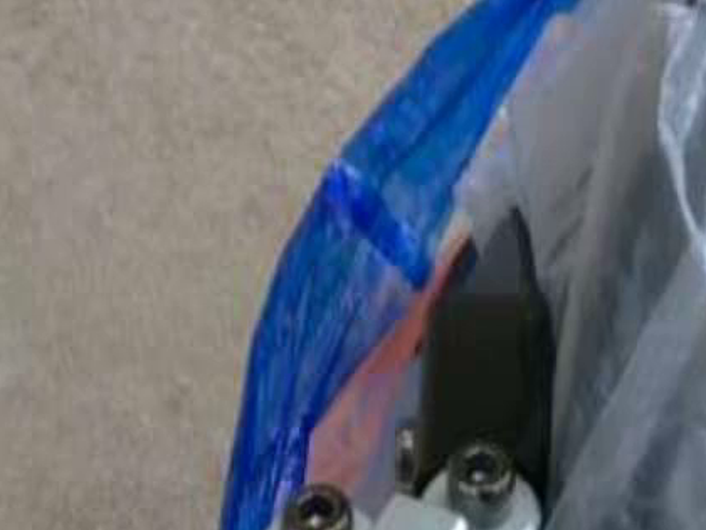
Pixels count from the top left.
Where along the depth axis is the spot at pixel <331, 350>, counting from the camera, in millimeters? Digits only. 167
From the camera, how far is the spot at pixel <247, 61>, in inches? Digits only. 18.1
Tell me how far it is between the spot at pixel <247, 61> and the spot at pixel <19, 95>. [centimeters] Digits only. 11.2
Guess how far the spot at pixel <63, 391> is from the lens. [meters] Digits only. 0.399
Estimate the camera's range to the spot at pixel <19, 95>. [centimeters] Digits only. 42.8
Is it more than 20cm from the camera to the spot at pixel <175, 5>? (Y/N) Y
